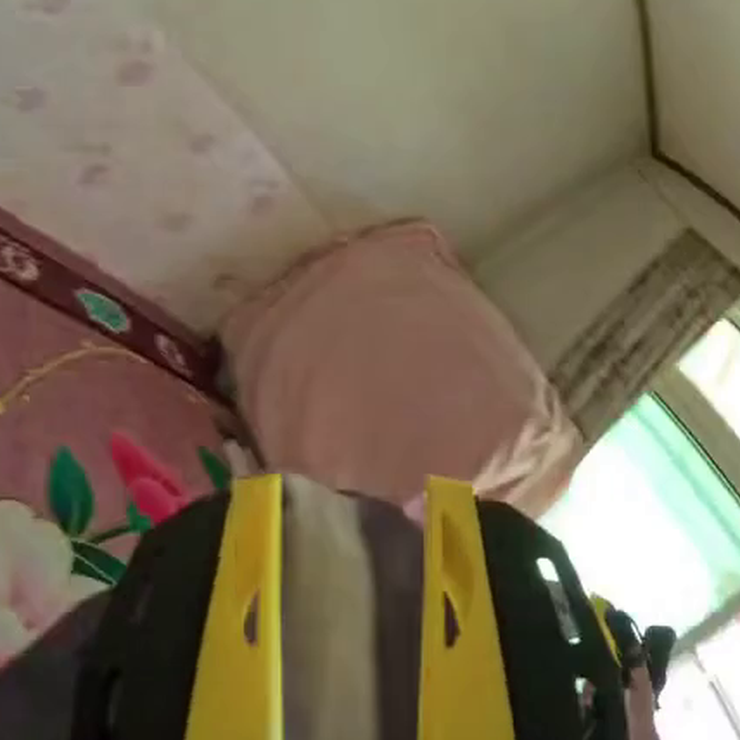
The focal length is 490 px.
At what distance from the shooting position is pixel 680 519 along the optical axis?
162.3cm

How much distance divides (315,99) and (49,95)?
2.324 ft

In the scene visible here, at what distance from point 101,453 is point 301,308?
37.98 inches

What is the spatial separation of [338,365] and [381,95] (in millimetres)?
852

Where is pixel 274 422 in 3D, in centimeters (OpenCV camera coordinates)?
(-29.5, 15.7, 148.3)

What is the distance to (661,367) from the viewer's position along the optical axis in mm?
1753

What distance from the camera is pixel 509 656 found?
6.9cm

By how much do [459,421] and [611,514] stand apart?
84.9 centimetres

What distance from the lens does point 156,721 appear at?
0.054 meters

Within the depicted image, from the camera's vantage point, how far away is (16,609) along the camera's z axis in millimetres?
438

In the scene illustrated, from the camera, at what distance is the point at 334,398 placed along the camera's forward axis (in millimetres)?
1497

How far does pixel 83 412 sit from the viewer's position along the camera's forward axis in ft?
2.788

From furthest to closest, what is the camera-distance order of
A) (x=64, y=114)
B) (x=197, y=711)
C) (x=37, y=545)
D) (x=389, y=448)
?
(x=389, y=448) > (x=64, y=114) > (x=37, y=545) > (x=197, y=711)

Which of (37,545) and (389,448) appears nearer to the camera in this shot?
(37,545)

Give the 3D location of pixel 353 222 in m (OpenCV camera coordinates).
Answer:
(-0.054, -0.527, 1.726)

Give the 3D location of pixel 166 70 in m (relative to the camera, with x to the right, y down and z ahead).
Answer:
(-0.486, -0.779, 1.072)

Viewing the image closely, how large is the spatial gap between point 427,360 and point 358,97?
83.1 centimetres

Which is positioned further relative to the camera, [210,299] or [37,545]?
[210,299]

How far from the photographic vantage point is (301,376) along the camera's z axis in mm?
1550

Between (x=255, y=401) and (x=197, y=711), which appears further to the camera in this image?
(x=255, y=401)

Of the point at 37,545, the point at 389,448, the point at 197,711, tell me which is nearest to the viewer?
the point at 197,711

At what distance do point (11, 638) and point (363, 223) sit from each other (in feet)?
5.323

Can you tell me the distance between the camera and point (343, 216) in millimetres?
1689
